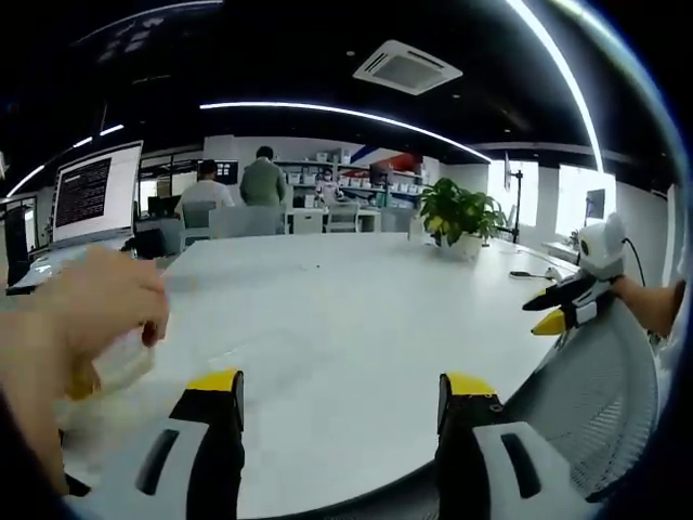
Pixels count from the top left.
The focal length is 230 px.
The spot at [454, 271] or the spot at [325, 164], farther from camera? Answer: spot at [325, 164]
Checking: how far is the spot at [505, 109] from my camera right now? Report lengths in meters. Just the number. Answer: 2.60
Estimate how far the spot at [253, 445] lies from the spot at [325, 164] in the physical scene. Report lengths in meters. Just the number. Answer: 6.56
